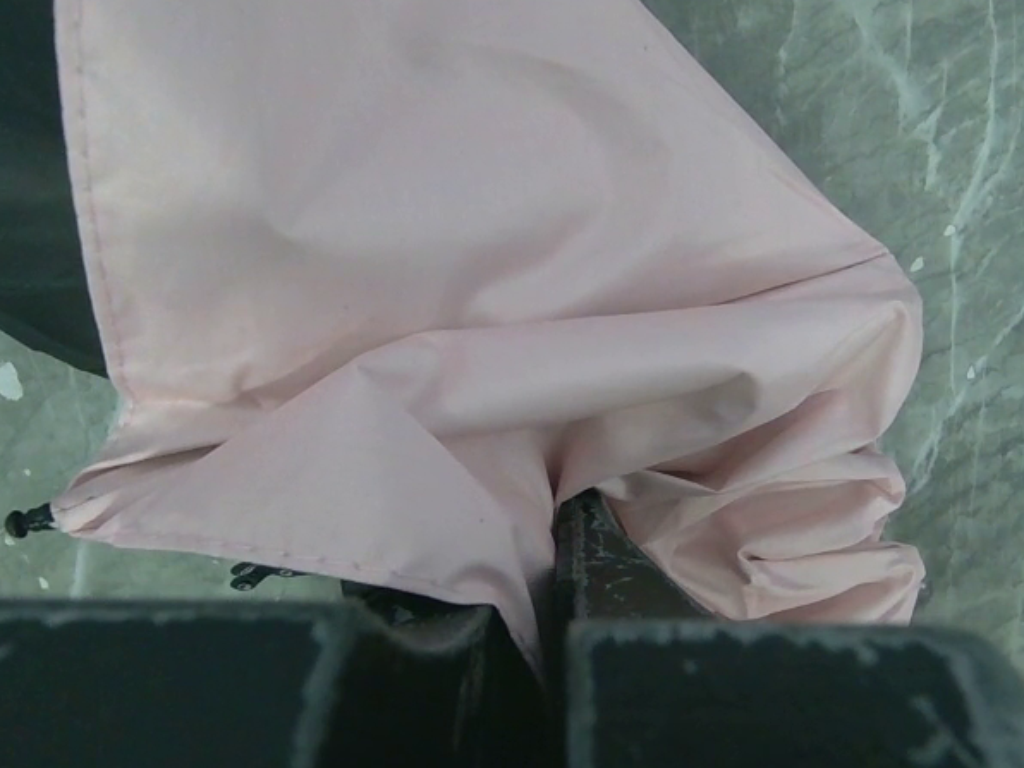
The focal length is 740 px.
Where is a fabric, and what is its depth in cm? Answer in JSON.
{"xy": [487, 287], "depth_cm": 14.0}
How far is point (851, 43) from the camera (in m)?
0.20
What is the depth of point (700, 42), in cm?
20.4
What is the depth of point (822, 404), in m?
0.15
